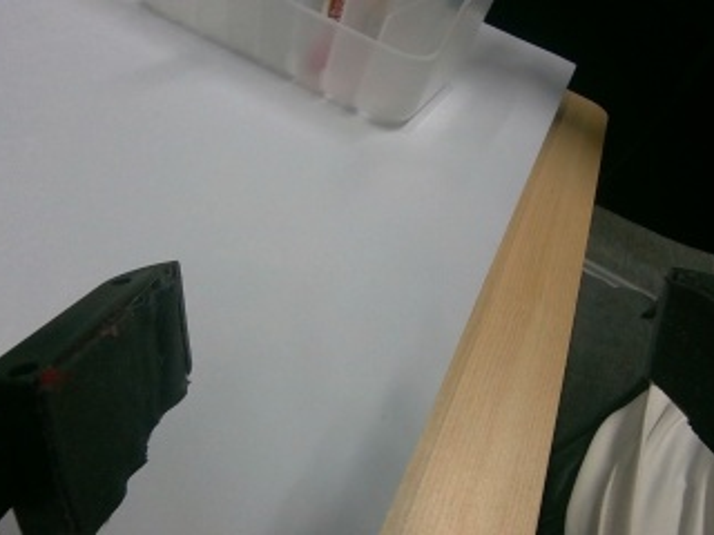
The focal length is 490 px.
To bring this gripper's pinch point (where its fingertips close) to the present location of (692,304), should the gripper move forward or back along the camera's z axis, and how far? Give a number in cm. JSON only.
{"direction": "back", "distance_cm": 3.7}

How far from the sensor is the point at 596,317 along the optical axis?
1.084 feet

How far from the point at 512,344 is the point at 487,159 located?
0.14m

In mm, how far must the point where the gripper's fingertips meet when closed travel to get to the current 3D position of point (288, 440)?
78

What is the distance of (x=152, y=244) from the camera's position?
0.20 metres

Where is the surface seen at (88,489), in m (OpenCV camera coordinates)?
(-0.037, 0.030, 0.067)

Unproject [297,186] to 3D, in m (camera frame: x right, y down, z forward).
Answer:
(-0.030, -0.042, 0.252)

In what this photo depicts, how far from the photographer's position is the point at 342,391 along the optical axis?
0.585ft

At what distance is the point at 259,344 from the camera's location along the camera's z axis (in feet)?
0.60

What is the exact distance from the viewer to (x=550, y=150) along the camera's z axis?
398 mm

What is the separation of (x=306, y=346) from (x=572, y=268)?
191 mm

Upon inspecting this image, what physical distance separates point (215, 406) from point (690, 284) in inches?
5.48

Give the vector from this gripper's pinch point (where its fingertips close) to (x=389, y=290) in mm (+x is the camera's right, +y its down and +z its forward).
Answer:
(1, 3, 105)

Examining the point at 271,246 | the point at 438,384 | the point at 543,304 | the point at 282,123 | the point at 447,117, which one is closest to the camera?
the point at 438,384

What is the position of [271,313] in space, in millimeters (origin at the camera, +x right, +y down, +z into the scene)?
(-34, 18, 194)

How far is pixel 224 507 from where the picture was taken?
142mm

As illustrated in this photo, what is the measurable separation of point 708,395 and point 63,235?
211 millimetres

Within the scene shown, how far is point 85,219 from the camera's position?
202 mm

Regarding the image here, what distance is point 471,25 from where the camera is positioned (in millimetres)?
325

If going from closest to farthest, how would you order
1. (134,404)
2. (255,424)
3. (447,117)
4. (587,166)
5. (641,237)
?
(134,404)
(255,424)
(447,117)
(587,166)
(641,237)

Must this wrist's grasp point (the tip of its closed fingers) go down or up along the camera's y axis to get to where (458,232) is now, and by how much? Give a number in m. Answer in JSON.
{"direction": "up", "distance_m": 0.026}

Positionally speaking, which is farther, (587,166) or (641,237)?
(641,237)

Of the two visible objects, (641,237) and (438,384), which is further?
(641,237)

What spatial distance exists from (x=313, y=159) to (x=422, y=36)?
0.09m

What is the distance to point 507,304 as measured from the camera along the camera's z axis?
0.855ft

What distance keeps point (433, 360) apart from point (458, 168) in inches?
5.96
